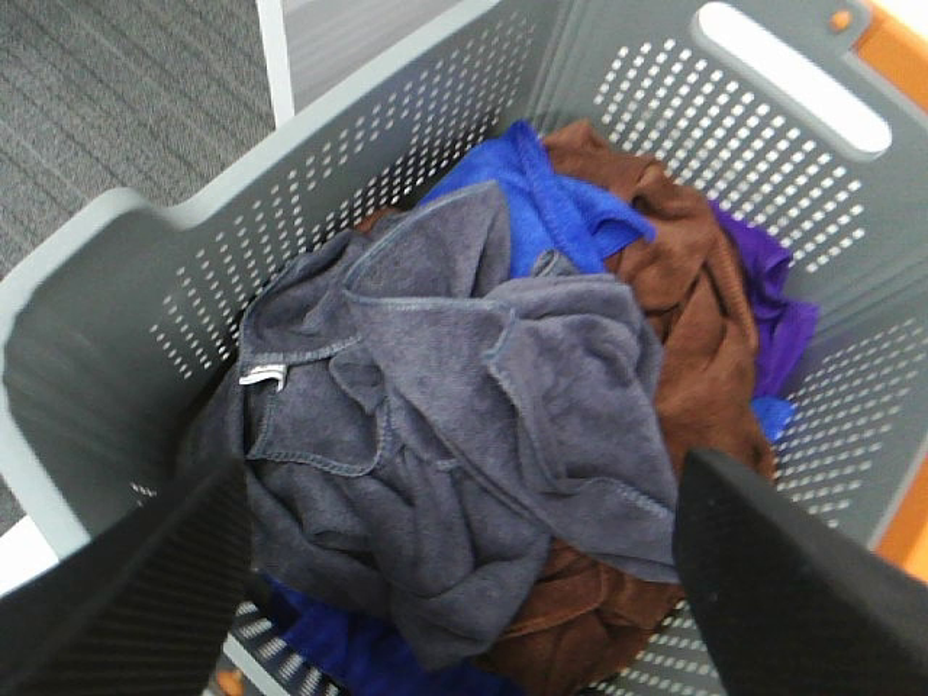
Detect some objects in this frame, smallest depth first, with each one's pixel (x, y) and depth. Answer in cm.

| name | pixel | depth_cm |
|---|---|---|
| gray plastic laundry basket | [110, 332] | 26.1 |
| brown cloth | [585, 619] | 31.7 |
| blue cloth | [363, 653] | 31.8 |
| dark gray cloth | [418, 424] | 33.0 |
| blue cloth | [773, 415] | 38.6 |
| blue cloth | [583, 221] | 39.5 |
| purple cloth | [785, 325] | 43.4 |

